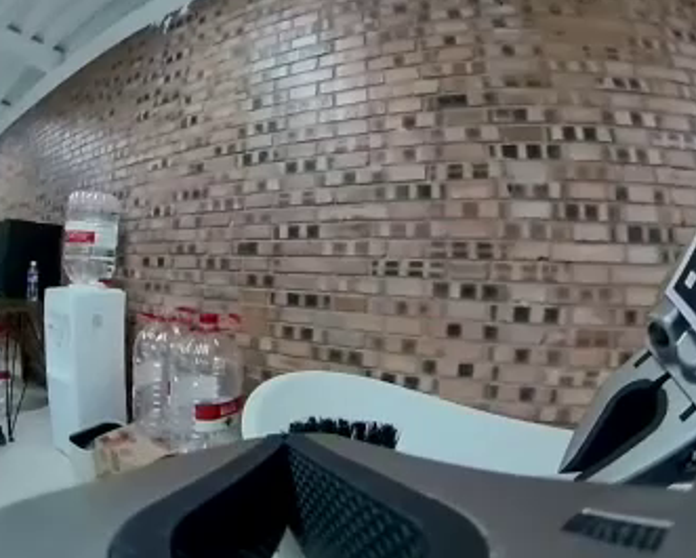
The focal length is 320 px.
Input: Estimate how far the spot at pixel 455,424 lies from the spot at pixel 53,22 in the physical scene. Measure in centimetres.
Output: My estimate is 356.8 cm.
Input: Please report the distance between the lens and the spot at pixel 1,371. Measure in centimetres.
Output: Roughly 120.2 cm.
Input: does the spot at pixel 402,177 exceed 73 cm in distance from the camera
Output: yep
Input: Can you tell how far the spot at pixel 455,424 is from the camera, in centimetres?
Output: The camera is 91.5 cm from the spot at pixel 455,424.
